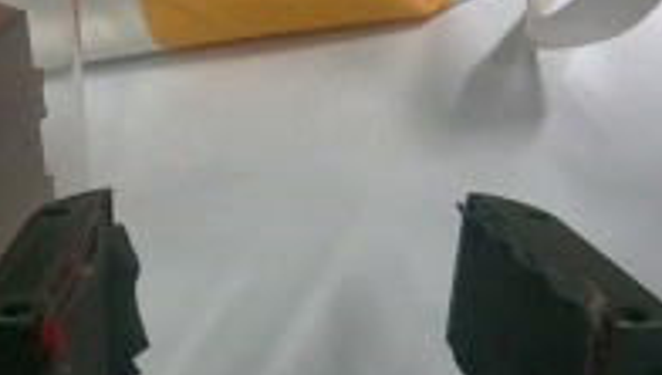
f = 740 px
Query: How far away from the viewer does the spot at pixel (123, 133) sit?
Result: 17.4 centimetres.
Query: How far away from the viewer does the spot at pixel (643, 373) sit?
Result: 7.4 centimetres.
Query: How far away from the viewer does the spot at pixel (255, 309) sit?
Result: 14.5 centimetres.
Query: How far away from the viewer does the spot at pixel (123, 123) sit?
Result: 17.7 centimetres.
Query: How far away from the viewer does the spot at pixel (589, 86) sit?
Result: 22.4 centimetres.
